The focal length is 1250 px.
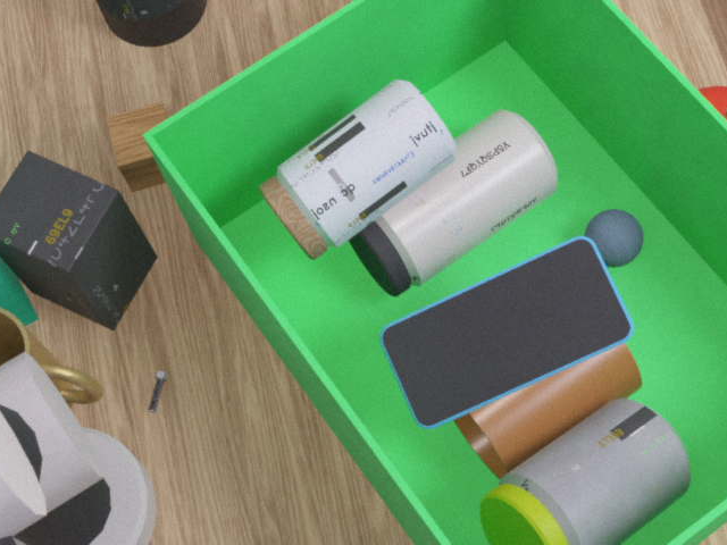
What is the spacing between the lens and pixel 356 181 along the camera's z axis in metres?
0.83

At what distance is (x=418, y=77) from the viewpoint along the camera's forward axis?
96.6cm

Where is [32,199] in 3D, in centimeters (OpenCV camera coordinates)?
(-22.5, -5.0, 85.4)

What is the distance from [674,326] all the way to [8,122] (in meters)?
0.55

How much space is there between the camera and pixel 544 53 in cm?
95.4

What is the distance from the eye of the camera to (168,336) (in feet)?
3.07

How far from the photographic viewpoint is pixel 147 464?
90.0cm

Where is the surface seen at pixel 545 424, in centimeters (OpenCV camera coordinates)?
(11.9, 9.9, 81.5)

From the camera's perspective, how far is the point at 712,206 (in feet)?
2.81

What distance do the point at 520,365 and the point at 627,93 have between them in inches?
8.54

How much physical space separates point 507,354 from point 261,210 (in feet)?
0.86

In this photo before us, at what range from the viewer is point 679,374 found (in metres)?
0.89

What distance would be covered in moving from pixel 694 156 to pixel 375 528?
1.099ft

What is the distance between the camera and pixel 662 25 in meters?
1.00

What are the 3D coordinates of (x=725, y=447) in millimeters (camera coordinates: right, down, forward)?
(252, 122, 870)

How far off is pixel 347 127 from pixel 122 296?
0.22m

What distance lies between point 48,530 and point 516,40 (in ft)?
1.67

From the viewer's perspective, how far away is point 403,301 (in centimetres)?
92.9
